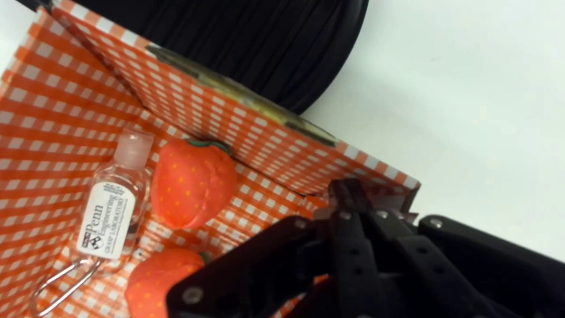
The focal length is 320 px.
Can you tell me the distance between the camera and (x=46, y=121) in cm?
15.8

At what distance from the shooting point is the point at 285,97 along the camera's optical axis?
221 mm

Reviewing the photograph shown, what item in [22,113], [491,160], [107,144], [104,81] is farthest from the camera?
[491,160]

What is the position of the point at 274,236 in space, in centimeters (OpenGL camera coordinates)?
(-0.3, -2.7, -11.3)

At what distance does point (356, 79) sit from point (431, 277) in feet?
0.589

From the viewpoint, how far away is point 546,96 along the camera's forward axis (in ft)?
0.812

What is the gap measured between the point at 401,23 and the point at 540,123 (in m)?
0.132

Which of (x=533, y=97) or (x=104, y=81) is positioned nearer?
(x=104, y=81)

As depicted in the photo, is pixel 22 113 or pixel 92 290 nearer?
pixel 22 113

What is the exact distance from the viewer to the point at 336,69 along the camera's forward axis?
21.6cm

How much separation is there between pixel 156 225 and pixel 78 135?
0.086 metres

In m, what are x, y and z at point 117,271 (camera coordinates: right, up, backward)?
(-0.123, -0.082, -0.239)

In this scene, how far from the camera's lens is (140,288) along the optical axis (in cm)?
19.7

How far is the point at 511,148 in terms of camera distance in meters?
0.247

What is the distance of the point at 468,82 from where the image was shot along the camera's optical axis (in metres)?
0.244

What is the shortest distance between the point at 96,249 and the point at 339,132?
18.6cm

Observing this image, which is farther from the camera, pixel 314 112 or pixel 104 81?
pixel 314 112

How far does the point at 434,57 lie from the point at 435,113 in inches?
1.65

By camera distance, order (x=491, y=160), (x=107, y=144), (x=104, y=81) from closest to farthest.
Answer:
1. (x=104, y=81)
2. (x=107, y=144)
3. (x=491, y=160)

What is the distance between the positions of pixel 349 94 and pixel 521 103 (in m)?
0.132

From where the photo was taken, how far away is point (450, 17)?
242 millimetres

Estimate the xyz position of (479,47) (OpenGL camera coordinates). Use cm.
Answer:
(14.7, 8.4, -24.4)

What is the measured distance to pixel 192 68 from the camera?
0.423ft
